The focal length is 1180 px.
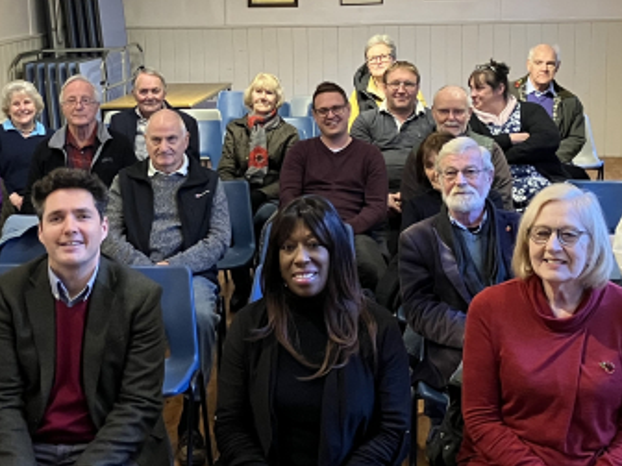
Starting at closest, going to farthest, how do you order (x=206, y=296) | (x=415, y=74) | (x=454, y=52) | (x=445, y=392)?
(x=445, y=392) → (x=206, y=296) → (x=415, y=74) → (x=454, y=52)

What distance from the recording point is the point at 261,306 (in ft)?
9.20

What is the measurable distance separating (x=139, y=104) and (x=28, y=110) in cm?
52

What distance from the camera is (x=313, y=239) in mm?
2732

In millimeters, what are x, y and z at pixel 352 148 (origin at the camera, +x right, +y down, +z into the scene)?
(168, -344, 4830)

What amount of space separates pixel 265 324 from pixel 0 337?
0.63 m

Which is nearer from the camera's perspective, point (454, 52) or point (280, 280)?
point (280, 280)

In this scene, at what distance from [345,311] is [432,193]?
1.45 meters

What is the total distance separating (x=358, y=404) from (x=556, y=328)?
18.8 inches

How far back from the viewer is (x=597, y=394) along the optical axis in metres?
2.66

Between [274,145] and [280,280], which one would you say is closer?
[280,280]

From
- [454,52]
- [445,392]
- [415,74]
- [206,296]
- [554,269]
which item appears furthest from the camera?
[454,52]

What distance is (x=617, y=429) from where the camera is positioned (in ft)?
8.95

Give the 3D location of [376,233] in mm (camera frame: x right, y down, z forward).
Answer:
(263, 2, 4823)

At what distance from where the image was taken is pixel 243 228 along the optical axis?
4761 millimetres

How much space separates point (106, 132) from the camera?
16.9 feet

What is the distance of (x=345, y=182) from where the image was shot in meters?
4.81

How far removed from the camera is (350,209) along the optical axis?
15.8 ft

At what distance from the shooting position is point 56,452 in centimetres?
279

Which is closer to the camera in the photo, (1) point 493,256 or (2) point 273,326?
(2) point 273,326

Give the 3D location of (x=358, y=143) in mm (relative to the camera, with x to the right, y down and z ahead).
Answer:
(191, -368, 4842)

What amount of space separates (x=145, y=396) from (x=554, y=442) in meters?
0.94

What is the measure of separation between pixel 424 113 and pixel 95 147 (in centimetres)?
163
